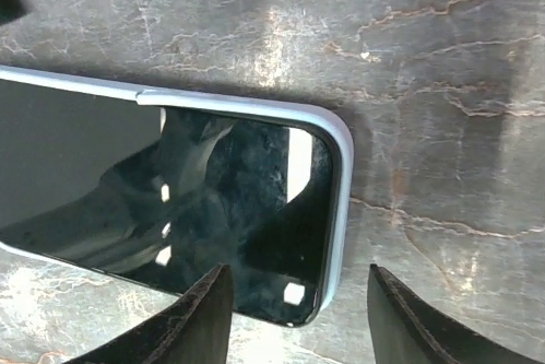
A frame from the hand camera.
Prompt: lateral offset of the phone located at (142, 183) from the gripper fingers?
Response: Probably 0.056 m left.

